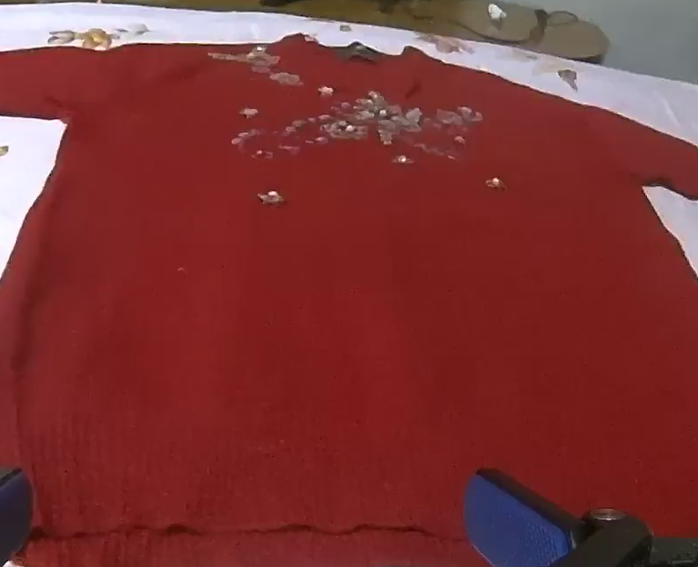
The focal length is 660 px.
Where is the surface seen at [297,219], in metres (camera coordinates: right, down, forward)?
(-0.028, -0.036, 0.363)

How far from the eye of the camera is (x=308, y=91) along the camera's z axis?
52.5 cm

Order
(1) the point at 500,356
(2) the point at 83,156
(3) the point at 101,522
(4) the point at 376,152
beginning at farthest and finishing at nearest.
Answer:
(4) the point at 376,152 > (2) the point at 83,156 > (1) the point at 500,356 > (3) the point at 101,522

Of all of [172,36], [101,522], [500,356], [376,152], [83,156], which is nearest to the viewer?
[101,522]

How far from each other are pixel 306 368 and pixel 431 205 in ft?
0.55

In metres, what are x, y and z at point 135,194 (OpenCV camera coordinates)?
(-0.120, -0.052, 0.357)

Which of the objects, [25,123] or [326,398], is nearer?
[326,398]

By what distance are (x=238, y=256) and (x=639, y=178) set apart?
0.35m

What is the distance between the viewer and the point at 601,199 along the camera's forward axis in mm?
452

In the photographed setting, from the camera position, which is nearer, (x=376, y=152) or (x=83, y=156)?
(x=83, y=156)

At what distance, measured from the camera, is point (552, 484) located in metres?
0.25

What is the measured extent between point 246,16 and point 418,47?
0.19m

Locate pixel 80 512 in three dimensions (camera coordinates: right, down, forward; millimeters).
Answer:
(-89, 78, 199)

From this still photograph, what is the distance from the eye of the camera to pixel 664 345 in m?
0.33

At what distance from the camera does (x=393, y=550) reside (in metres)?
0.21

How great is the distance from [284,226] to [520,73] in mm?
439

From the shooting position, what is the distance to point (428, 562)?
212 millimetres

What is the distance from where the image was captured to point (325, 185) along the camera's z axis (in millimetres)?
398

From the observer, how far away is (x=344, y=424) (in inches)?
9.98

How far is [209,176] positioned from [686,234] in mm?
352

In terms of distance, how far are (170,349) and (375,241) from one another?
13.6 centimetres

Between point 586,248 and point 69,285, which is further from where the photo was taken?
point 586,248

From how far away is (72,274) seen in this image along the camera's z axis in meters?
0.29
